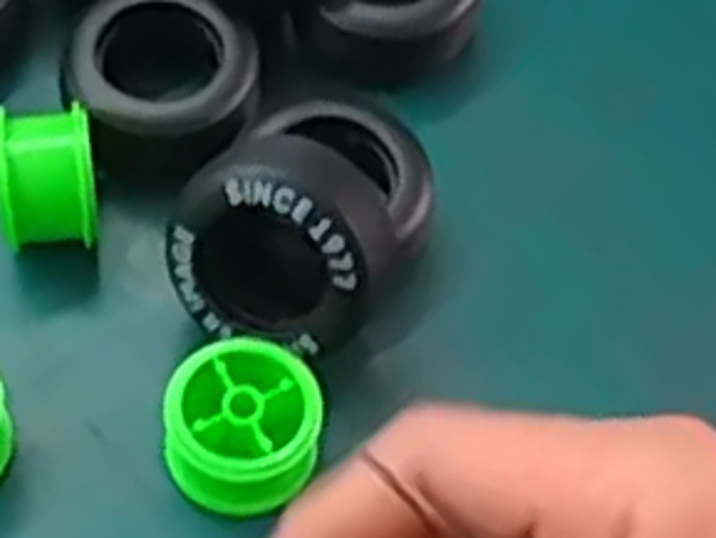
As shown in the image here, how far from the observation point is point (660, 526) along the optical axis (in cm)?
24.1

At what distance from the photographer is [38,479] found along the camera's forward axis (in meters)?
0.333

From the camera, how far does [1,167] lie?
1.111 feet

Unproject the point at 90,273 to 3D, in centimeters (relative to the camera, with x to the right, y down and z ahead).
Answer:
(-6.6, 0.1, 36.3)

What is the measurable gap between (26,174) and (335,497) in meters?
0.120

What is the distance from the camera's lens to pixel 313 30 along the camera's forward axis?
0.392 m

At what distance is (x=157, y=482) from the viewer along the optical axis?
1.092 ft

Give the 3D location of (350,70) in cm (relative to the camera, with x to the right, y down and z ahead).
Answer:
(-0.2, -5.2, 39.7)

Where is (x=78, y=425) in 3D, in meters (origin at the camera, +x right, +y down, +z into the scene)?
(-0.065, 0.036, 0.340)

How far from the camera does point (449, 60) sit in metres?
0.412

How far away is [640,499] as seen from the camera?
24.4 cm

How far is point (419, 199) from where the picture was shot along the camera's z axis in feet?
1.185

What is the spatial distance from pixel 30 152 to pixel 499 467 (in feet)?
0.470

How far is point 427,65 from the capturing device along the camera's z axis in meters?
0.406

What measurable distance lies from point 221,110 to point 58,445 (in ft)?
0.303
